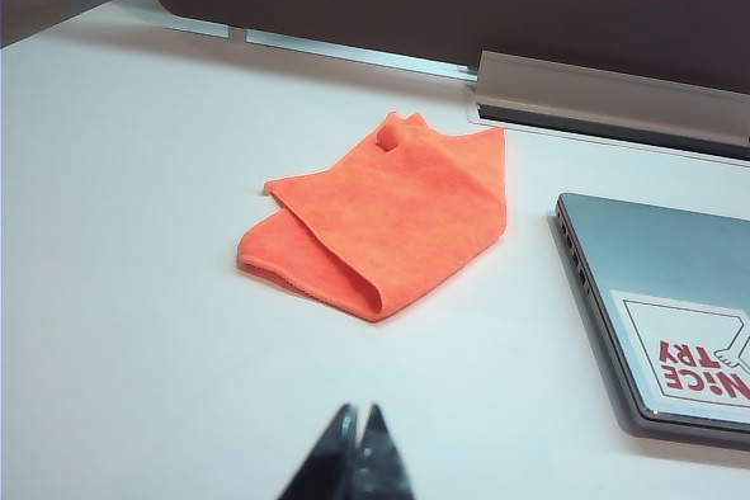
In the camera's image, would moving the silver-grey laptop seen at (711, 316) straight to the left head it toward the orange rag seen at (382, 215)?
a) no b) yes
b)
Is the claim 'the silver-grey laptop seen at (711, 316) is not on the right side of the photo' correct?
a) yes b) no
b)
